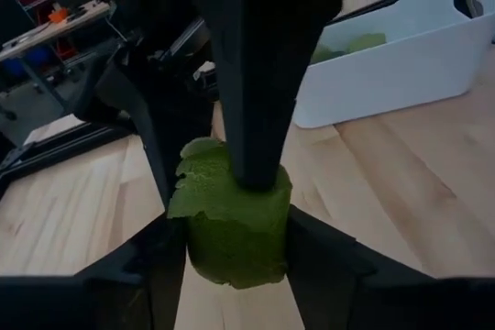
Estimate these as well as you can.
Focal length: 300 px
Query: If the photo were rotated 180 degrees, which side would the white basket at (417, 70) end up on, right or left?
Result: left
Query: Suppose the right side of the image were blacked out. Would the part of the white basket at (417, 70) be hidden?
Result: yes
